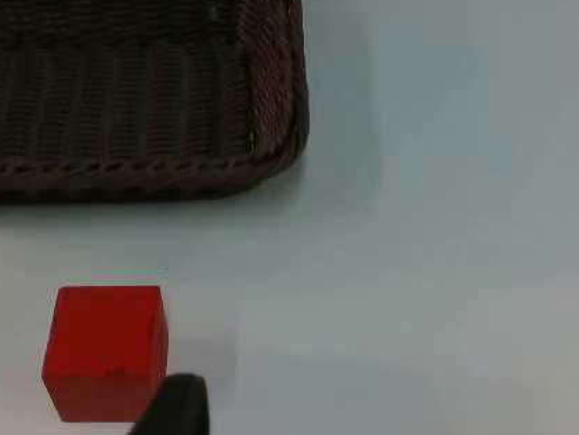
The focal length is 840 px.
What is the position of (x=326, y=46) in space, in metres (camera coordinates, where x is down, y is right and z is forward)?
(-0.118, 0.026, 0.581)

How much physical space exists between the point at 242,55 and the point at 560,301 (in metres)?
0.250

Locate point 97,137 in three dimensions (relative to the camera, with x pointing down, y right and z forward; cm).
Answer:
(-4.9, -11.7, 50.9)

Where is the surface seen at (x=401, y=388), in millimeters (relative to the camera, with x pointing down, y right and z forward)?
(84, 55, 420)

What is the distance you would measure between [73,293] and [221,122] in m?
0.163

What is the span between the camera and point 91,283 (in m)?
0.459

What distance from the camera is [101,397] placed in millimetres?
389

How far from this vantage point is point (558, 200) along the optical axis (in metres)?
0.494

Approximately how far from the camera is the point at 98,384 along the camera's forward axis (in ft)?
1.245

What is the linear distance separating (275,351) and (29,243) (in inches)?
6.19

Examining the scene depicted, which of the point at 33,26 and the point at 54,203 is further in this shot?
the point at 33,26

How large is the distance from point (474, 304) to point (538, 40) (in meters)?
0.223

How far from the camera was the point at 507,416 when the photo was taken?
0.411 m

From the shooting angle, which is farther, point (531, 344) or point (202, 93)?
point (202, 93)

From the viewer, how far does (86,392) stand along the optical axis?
0.385m

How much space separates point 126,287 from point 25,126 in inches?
6.60

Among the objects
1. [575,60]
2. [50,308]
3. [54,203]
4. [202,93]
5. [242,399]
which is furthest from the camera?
[575,60]

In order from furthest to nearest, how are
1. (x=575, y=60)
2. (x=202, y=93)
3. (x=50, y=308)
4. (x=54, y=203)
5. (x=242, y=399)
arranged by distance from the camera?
(x=575, y=60) → (x=202, y=93) → (x=54, y=203) → (x=50, y=308) → (x=242, y=399)

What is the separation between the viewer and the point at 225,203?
493mm

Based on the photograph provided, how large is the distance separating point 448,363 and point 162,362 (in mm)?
142

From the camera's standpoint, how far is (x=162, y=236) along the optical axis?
479 mm

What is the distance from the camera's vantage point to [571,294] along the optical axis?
45.4 cm

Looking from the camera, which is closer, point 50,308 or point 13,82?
point 50,308
